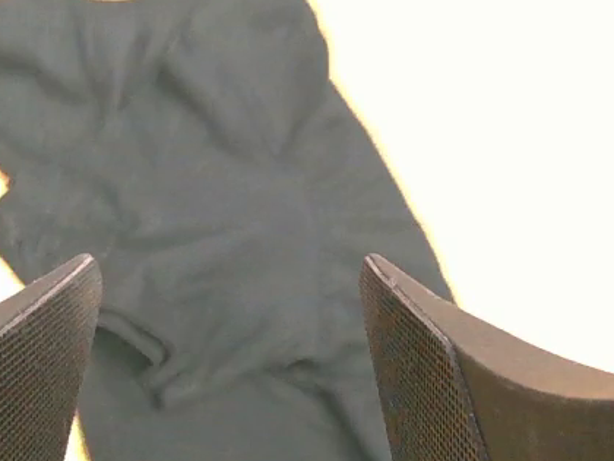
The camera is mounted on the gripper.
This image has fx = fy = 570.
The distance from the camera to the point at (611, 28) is 52 centimetres.
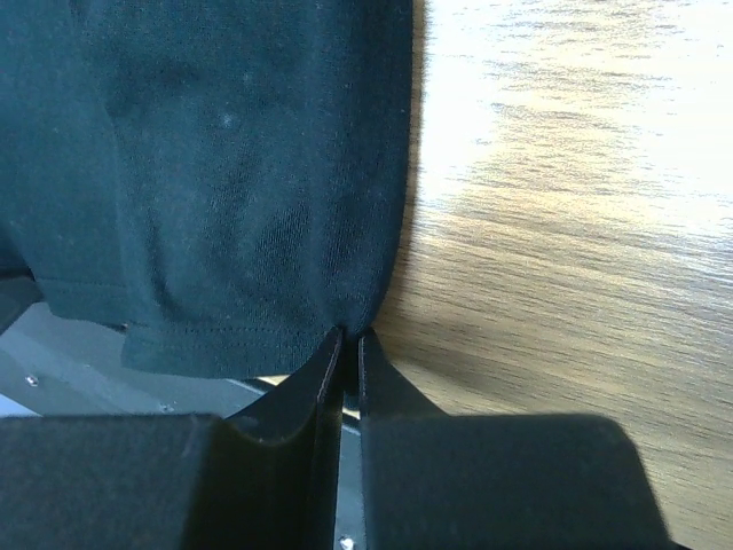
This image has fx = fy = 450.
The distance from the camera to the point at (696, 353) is 11 centimetres.
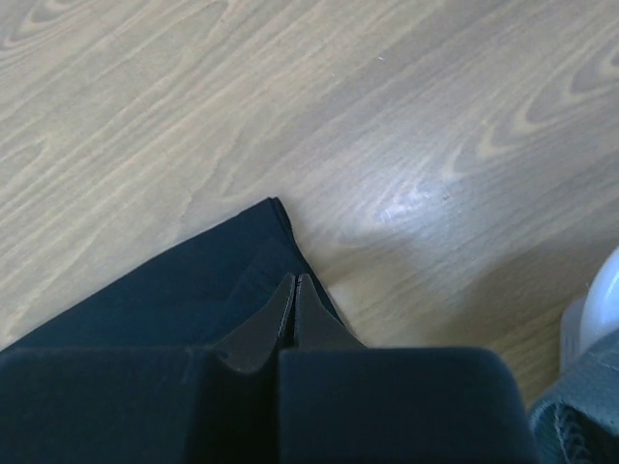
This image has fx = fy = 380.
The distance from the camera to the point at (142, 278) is 23 centimetres.
